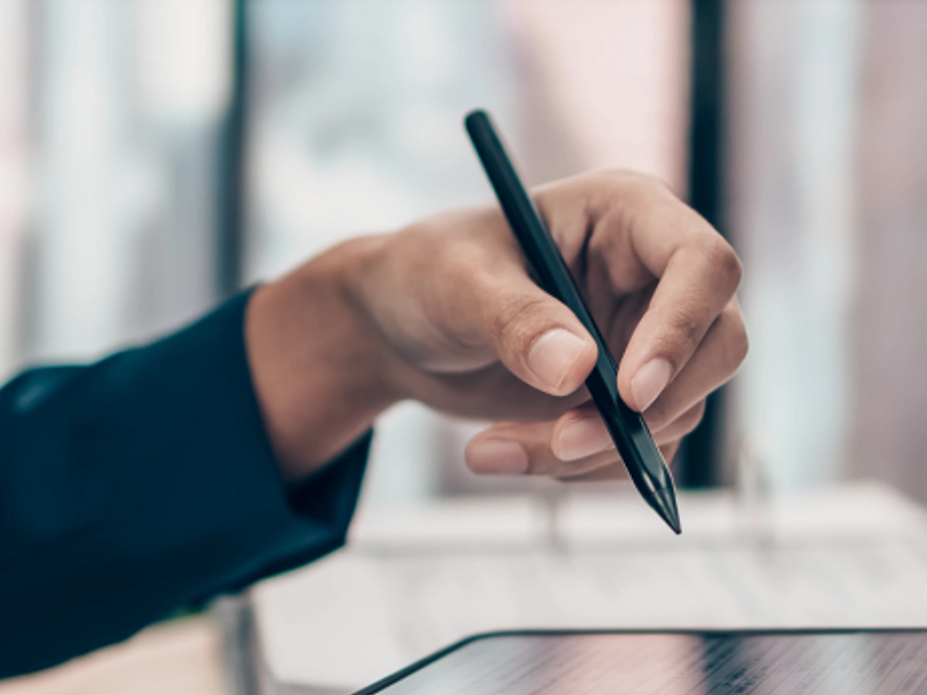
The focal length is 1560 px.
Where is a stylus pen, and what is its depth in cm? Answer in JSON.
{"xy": [566, 290], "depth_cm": 48.5}
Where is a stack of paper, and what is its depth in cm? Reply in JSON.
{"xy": [706, 593], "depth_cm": 68.7}
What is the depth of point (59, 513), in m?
0.609
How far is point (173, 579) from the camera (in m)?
0.612
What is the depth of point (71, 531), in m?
0.607
